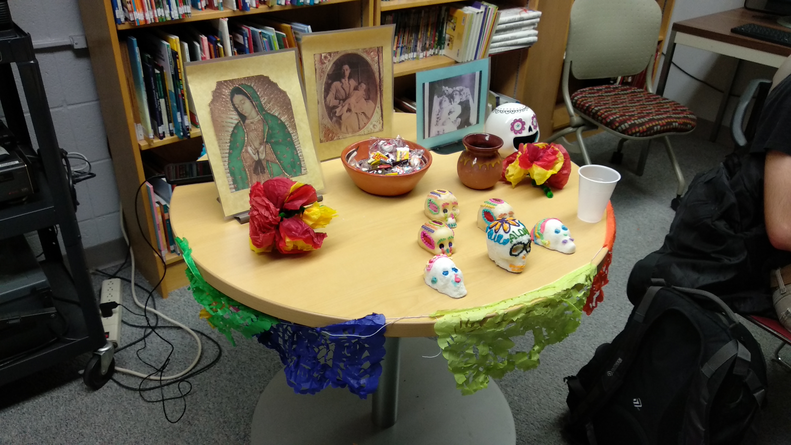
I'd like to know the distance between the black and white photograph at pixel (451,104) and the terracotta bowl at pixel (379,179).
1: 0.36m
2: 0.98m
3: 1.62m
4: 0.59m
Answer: 1: 0.36m
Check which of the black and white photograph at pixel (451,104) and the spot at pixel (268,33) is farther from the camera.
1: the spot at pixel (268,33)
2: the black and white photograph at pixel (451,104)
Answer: 1: the spot at pixel (268,33)
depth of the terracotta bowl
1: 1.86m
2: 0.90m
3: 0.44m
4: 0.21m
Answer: 1: 1.86m
